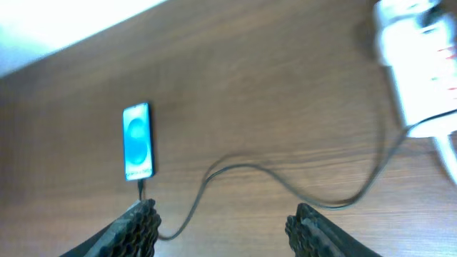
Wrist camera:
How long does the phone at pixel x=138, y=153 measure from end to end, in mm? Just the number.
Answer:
159
